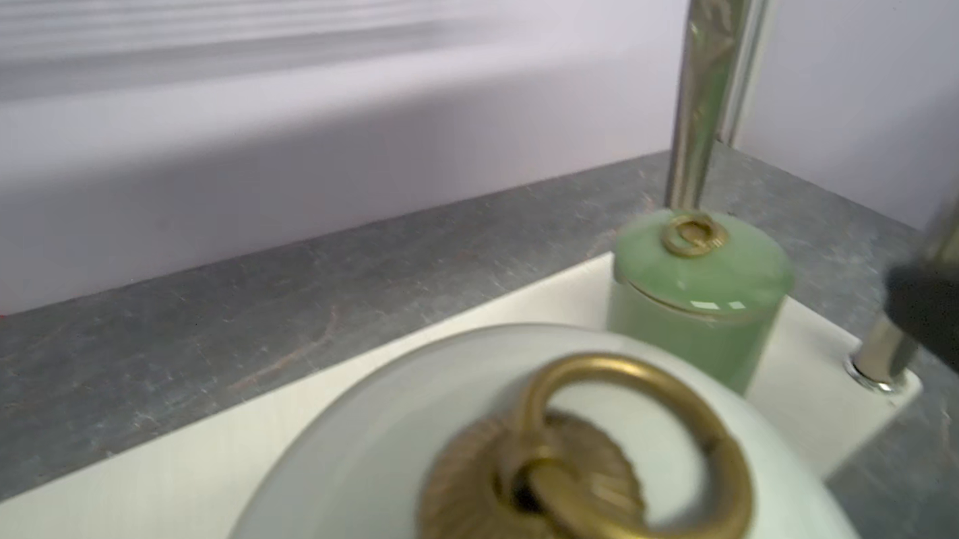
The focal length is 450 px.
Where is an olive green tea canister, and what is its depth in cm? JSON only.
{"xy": [701, 271], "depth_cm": 19.5}
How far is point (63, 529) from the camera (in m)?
0.202
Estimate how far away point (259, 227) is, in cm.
51.1
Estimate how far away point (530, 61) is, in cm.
57.4
